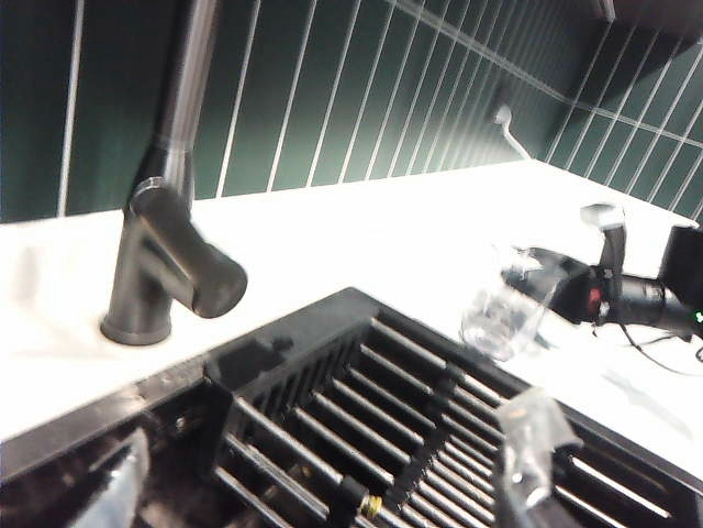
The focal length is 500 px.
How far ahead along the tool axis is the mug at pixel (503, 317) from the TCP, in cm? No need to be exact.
34 centimeters
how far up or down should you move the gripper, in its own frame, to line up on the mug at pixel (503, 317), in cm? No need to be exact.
down 20 centimeters
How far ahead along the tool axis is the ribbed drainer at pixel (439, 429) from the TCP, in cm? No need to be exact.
27 centimeters
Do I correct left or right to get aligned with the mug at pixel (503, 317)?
right
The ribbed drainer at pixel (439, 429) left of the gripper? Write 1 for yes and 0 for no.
0
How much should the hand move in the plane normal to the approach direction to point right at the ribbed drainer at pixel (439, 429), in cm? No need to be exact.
right 8 centimeters, then down 28 centimeters
